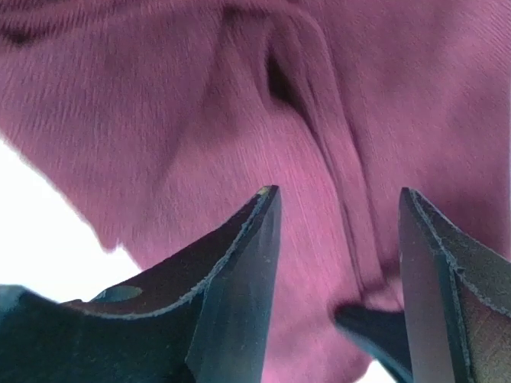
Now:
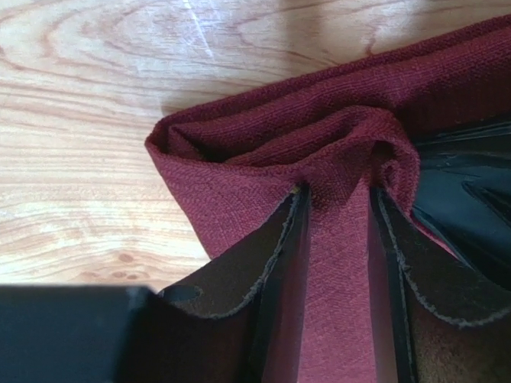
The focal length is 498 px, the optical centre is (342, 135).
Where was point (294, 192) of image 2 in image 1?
moved
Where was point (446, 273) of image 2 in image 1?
on the gripper
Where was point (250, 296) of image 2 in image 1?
on the gripper
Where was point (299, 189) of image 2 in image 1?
moved
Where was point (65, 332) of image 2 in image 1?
on the gripper
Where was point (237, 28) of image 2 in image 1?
out of view
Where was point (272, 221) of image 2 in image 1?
on the gripper
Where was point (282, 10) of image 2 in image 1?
out of view
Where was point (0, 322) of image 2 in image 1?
on the gripper
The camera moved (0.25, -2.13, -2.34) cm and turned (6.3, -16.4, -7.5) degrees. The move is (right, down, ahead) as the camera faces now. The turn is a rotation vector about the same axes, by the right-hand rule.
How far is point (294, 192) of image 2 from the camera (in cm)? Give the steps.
Same point in image 1: it moved, so can't triangulate
Depth: about 13.7 cm
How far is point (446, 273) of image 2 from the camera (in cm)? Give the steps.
Same point in image 1: it moves with the camera, so can't triangulate
Depth: about 8.4 cm
